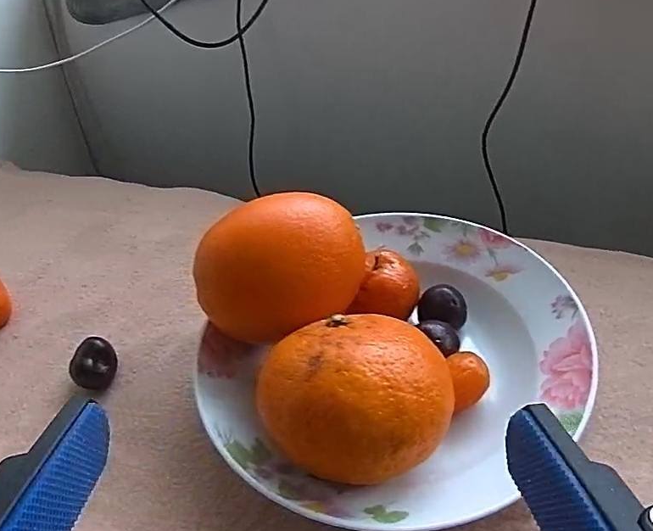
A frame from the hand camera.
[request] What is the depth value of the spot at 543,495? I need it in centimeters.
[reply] ~9 cm
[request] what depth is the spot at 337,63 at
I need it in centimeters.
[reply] ~43 cm
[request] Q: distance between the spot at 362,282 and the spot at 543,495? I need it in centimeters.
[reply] ~15 cm
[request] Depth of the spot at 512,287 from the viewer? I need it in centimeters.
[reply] ~25 cm
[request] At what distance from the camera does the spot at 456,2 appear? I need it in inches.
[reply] ~14 in
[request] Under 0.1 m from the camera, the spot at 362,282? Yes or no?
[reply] no
